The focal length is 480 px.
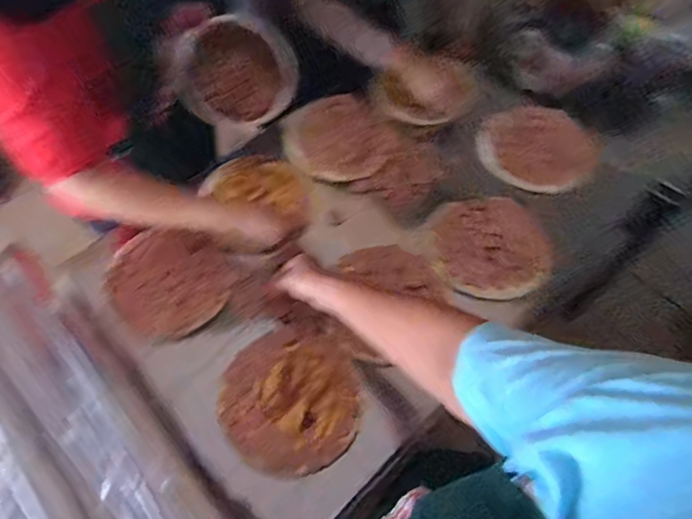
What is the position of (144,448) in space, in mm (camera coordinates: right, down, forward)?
(-231, 217, 547)

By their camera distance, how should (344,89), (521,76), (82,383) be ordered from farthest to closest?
1. (521,76)
2. (344,89)
3. (82,383)

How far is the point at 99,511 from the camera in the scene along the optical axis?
1.687 ft

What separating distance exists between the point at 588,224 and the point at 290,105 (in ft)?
1.956

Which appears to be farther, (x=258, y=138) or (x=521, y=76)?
(x=521, y=76)

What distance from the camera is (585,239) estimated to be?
88.3 centimetres

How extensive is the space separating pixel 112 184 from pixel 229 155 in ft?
0.731

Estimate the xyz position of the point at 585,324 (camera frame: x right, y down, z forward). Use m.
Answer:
(0.362, 0.099, 0.723)

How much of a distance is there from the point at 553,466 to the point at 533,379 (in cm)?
9.0

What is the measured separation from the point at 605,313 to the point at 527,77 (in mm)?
574

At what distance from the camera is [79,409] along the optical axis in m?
0.565

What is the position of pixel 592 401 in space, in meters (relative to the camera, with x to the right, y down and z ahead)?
(0.129, 0.074, 0.250)

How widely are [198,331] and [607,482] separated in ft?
2.086

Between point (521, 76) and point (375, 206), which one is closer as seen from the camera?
point (375, 206)

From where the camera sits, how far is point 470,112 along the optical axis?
0.962 metres

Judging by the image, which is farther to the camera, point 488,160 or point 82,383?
point 488,160

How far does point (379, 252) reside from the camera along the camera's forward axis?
802 millimetres

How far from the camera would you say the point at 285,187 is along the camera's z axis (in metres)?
0.904

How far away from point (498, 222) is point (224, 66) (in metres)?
0.553

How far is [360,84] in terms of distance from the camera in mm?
925

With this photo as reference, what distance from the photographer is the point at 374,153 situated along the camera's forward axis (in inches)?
35.79

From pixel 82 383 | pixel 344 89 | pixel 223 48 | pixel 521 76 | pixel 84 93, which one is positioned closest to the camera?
pixel 82 383

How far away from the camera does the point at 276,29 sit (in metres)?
0.864
